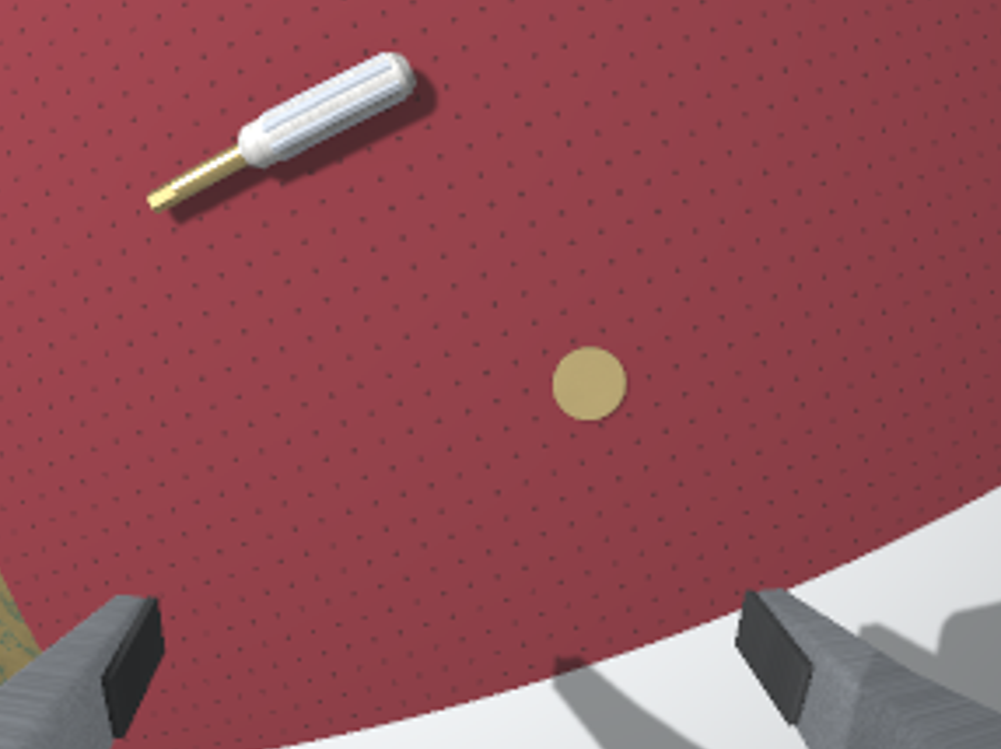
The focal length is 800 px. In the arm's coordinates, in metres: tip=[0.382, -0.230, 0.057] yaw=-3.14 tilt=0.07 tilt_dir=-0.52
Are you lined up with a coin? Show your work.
Coin: pixel (589, 383)
Spot straight below the gripper: (457, 425)
Error right in the picture ≈ 0.044 m
Error up in the picture ≈ 0.016 m
Picture right, in the arm's axes = (cos(yaw), sin(yaw)) = (cos(-3.14), sin(-3.14)) = (-1.000, -0.002)
Picture up, in the arm's axes = (-sin(yaw), cos(yaw)) = (0.002, -1.000)
Move = error right * picture right + error up * picture up = 0.044 * (-1.000, -0.002) + 0.016 * (0.002, -1.000) = (-0.044, -0.016) m
New position = tip + move = (0.382, -0.230) + (-0.044, -0.016) = (0.338, -0.246) m
Length of the move = sqrt((-0.044)^2 + (-0.016)^2) = 0.047 m
Lined up (within 0.02 m)? 0.047 >= 0.02, so no
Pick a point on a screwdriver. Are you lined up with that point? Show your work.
Screwdriver: pixel (299, 124)
Spot straight below the gripper: (457, 425)
Error right in the picture ≈ -0.051 m
Error up in the picture ≈ 0.099 m
Picture right, in the arm's axes = (cos(yaw), sin(yaw)) = (cos(-3.14), sin(-3.14)) = (-1.000, -0.002)
Picture up, in the arm's axes = (-sin(yaw), cos(yaw)) = (0.002, -1.000)
Move = error right * picture right + error up * picture up = -0.051 * (-1.000, -0.002) + 0.099 * (0.002, -1.000) = (0.051, -0.099) m
New position = tip + move = (0.382, -0.230) + (0.051, -0.099) = (0.433, -0.329) m
Length of the move = sqrt(0.051^2 + (-0.099)^2) = 0.111 m
Lined up (within 0.02 m)? 0.111 >= 0.02, so no
